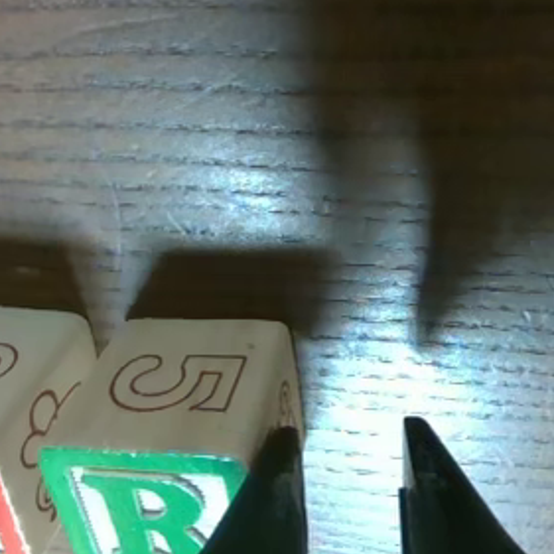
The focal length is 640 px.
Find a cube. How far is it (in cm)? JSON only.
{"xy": [186, 399], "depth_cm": 9.1}
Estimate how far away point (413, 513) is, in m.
0.073
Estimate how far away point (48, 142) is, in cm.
9.7
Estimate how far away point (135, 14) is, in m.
0.086
